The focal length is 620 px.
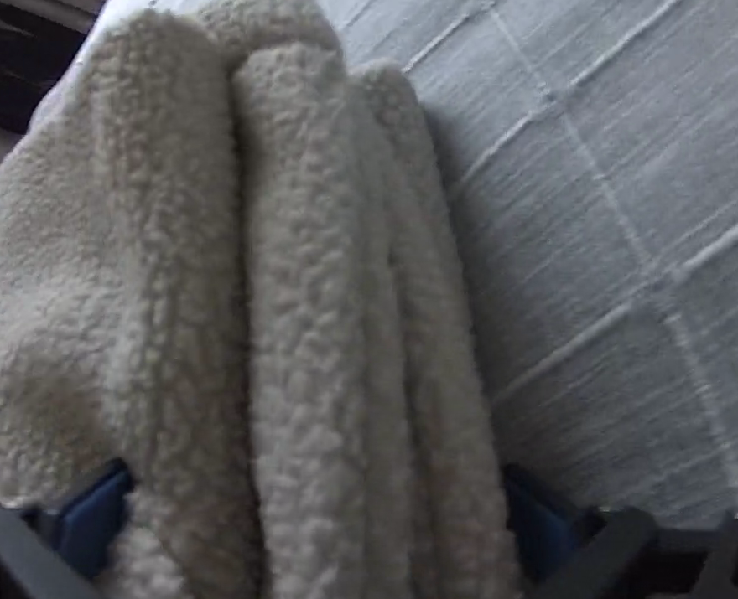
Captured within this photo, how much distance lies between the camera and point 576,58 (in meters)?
0.167

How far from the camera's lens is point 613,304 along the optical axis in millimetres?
139

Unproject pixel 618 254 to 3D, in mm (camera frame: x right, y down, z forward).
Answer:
(60, -11, 142)

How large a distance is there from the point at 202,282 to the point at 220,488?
0.128ft

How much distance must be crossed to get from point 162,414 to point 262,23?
0.281ft

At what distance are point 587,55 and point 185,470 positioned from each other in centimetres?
15.2

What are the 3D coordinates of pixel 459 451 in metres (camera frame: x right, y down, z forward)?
(0.017, 0.028, 0.112)

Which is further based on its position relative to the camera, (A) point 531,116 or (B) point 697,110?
(A) point 531,116

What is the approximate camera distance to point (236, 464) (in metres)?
0.112

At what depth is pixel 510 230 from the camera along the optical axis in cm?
17.2

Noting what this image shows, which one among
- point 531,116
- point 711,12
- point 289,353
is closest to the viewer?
point 289,353

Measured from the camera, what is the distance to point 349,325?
0.347 ft

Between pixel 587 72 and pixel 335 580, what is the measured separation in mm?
147

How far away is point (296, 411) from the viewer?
0.103 metres

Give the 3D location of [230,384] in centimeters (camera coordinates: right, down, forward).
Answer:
(-2.6, 1.6, 11.5)

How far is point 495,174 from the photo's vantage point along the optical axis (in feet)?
0.596

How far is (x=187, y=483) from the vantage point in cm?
10.8

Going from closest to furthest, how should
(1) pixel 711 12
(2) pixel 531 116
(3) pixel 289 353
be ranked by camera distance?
(3) pixel 289 353 < (1) pixel 711 12 < (2) pixel 531 116

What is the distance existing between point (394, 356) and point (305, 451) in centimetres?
2.4

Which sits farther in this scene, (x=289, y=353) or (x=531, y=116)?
(x=531, y=116)

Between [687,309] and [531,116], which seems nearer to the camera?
[687,309]

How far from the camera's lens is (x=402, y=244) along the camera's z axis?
5.07 inches

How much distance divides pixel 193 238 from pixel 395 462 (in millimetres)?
56
